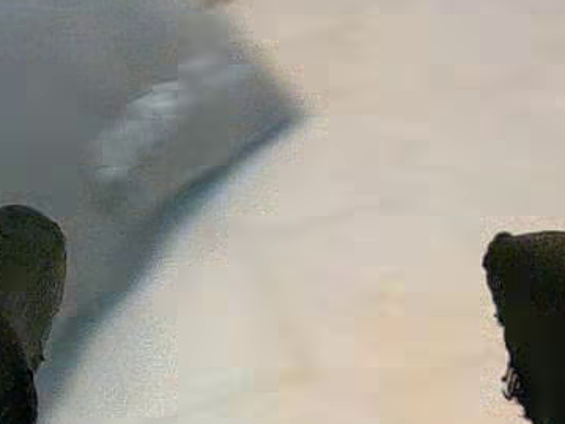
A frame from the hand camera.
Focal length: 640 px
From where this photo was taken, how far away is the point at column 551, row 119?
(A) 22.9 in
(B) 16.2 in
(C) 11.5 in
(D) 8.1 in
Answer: B
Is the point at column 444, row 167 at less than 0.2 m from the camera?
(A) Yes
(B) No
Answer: B
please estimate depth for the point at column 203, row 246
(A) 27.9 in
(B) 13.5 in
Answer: B
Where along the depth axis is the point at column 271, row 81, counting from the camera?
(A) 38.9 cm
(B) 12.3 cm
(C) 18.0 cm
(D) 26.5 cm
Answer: A
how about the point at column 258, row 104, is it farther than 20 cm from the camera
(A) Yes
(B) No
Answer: A
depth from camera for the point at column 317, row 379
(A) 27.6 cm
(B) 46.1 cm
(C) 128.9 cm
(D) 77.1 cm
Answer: A
